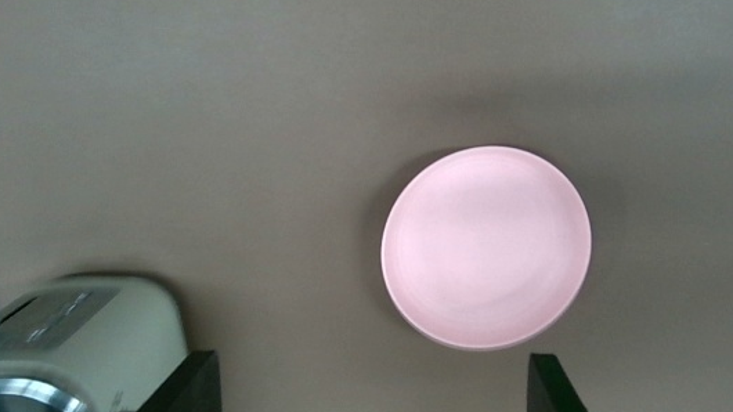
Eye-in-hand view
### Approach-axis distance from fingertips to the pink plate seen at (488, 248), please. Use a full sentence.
Counting only the direction the gripper points, the pink plate seen at (488, 248) is ahead of the jaw tips by 36.2 centimetres.

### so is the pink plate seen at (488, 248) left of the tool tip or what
No

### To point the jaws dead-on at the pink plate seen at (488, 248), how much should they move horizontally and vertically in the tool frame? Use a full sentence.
To center the pink plate seen at (488, 248) on the tool axis, the gripper moves 9.0 centimetres to the right and 3.2 centimetres down.

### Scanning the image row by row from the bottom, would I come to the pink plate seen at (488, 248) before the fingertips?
No.

